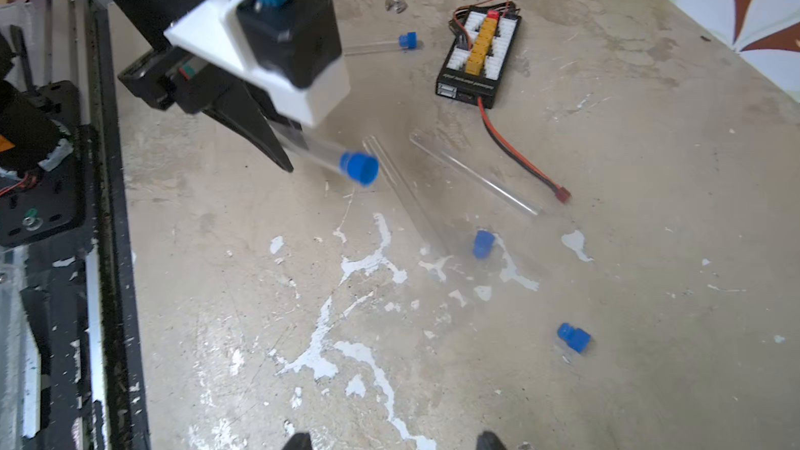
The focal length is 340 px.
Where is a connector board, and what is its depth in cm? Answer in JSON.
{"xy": [469, 79], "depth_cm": 37.4}
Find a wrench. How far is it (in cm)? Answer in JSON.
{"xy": [394, 3], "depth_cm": 46.0}
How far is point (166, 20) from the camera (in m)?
0.177
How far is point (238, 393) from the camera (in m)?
0.264
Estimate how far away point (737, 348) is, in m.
0.268
